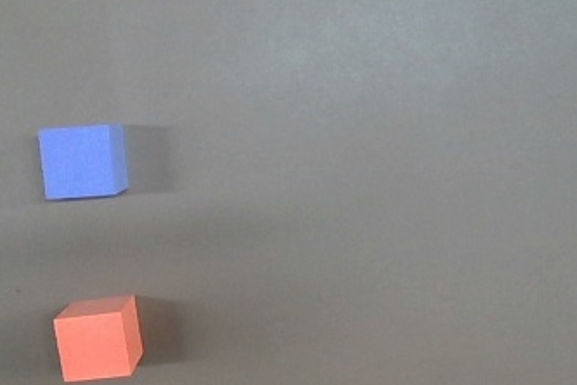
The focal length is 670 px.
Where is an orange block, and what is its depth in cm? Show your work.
Location: (97, 332)
Edge pixels: (93, 301), (104, 376)
Size in pixels = √((104 − 93)² + (376 − 301)²) = 76 px
True size ≈ 7.0 cm
Depth = focal length × true size / size in pixels = 670 × 7.0 / 76 = 61.7 cm
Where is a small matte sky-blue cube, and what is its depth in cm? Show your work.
Location: (82, 155)
Edge pixels: (42, 164), (123, 159)
Size in pixels = √((123 − 42)² + (164 − 159)²) = 81 px
True size ≈ 6.9 cm
Depth = focal length × true size / size in pixels = 670 × 6.9 / 81 = 57.1 cm
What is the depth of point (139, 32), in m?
0.613
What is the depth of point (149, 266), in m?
0.652
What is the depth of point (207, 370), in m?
0.671
